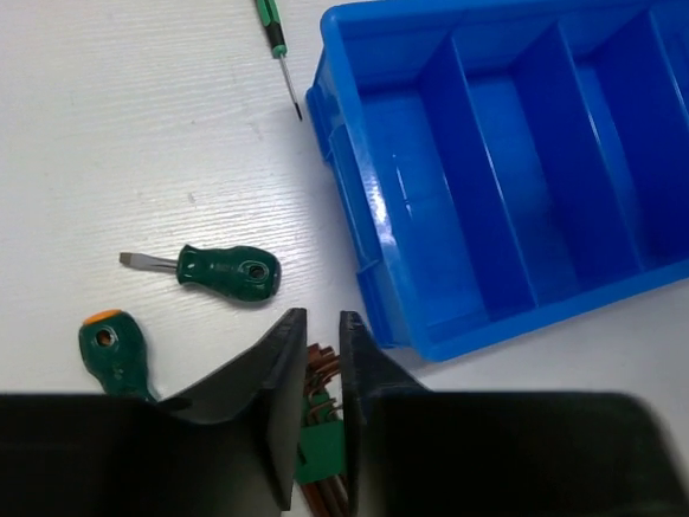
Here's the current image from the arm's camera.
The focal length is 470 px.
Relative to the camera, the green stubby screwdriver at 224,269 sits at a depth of 27.1 centimetres.
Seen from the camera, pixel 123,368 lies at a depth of 25.1 centimetres.
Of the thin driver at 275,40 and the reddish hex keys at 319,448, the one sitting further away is the thin driver.
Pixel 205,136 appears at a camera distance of 31.0 centimetres.
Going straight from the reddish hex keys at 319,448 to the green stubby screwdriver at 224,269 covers 12.2 centimetres.
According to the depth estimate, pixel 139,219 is 29.1 centimetres from the camera.
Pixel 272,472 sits 8.2 centimetres from the camera.
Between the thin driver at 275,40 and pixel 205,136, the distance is 8.5 centimetres.
